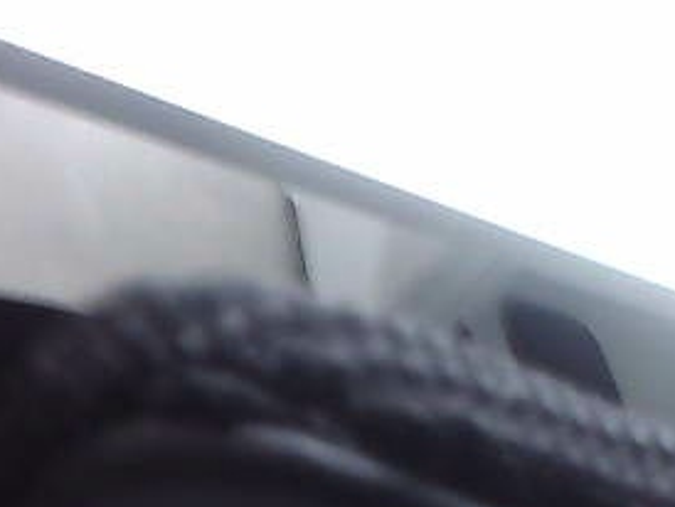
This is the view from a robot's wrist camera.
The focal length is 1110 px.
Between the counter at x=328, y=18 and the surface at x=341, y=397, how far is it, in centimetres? Around 53.4 cm
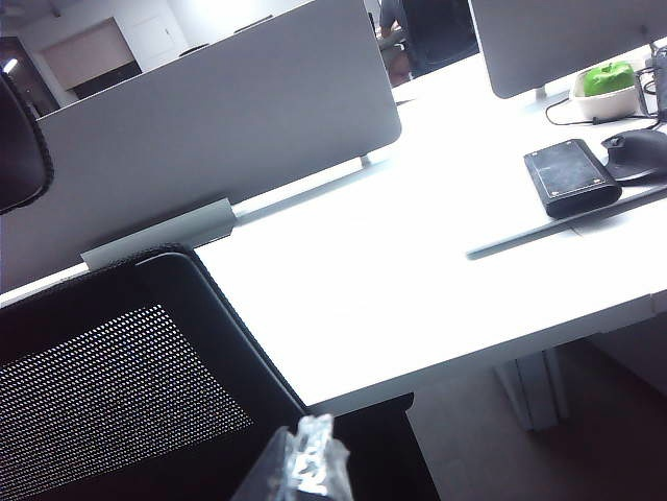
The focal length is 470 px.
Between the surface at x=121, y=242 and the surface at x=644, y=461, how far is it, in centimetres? Around 137.3 cm
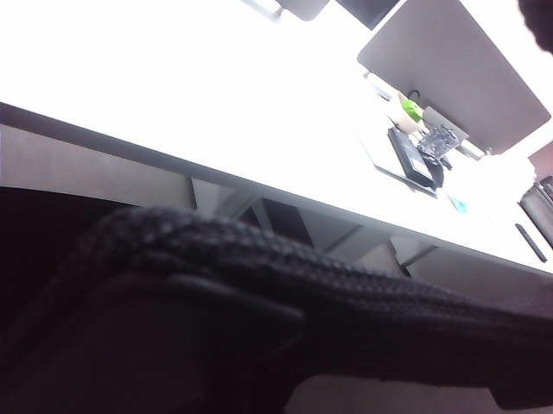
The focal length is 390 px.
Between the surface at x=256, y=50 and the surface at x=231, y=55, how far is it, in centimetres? Around 12.8 cm
